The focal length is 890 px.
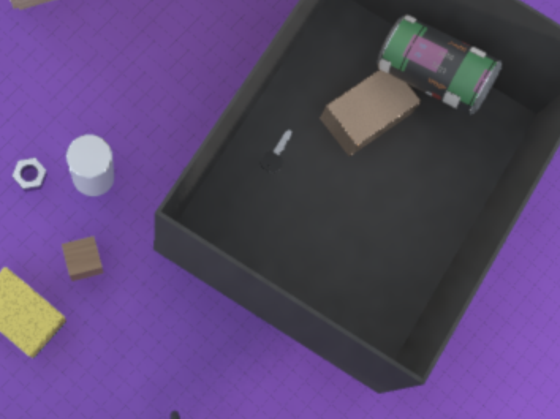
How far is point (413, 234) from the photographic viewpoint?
1.044m

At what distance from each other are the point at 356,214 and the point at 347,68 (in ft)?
0.594

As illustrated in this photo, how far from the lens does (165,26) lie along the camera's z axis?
3.508 feet

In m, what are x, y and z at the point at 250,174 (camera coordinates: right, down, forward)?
(-0.034, -0.040, 1.034)

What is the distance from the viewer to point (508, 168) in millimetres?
1064

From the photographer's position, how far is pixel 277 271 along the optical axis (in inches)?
39.73

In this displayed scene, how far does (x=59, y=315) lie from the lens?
3.062 ft

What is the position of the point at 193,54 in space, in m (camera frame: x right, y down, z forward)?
(-0.103, -0.185, 1.065)

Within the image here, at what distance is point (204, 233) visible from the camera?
1.008 meters

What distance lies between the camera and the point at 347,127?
1021mm

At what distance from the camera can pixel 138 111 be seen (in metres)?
1.037

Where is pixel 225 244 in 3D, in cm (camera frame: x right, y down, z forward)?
(-6.2, 4.0, 100.8)

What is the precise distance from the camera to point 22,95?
3.353ft
